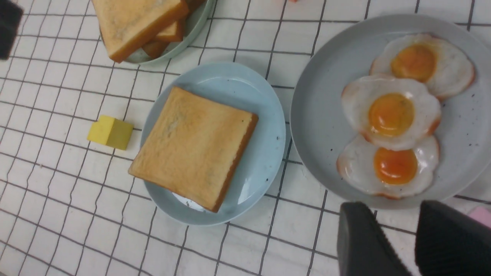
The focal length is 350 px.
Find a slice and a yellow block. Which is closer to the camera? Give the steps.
Slice: pixel (190, 154), depth ~ 39.5 cm
Yellow block: pixel (109, 132), depth ~ 44.2 cm
Comparison: 39.5 < 44.2
Closer: slice
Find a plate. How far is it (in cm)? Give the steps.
Location: (323, 133)
Edge pixels: (390, 15), (390, 208)
Apparent span = 208 - 15 = 193 px
Real span ~ 18.9 cm
Distance from the camera = focal length * real span / apparent span = 350 * 18.9 / 193 = 34.3 cm
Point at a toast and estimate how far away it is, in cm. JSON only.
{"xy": [132, 22], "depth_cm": 43.6}
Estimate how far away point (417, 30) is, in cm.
34.4
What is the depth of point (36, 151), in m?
0.55
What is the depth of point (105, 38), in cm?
45.7
